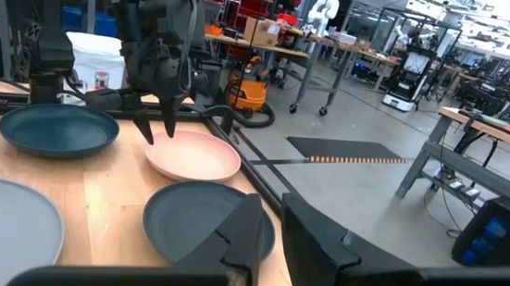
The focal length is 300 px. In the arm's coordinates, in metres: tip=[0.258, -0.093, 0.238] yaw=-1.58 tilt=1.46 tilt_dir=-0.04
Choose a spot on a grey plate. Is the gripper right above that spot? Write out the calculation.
Grey plate: pixel (3, 225)
Going straight down, the gripper lands: below the picture
Error right in the picture ≈ -0.244 m
Error up in the picture ≈ 0.189 m
Picture right, in the arm's axes = (cos(yaw), sin(yaw)) = (cos(-1.58), sin(-1.58)) = (-0.009, -1.000)
Picture up, in the arm's axes = (-sin(yaw), cos(yaw)) = (1.000, -0.009)
Move = error right * picture right + error up * picture up = -0.244 * (-0.009, -1.000) + 0.189 * (1.000, -0.009) = (0.191, 0.242) m
Goal = tip + move = (0.258, -0.093) + (0.191, 0.242) = (0.449, 0.149) m
Distance to move = sqrt(0.191^2 + 0.242^2) = 0.308 m
Lined up (within 0.02 m)? 0.308 >= 0.02, so no
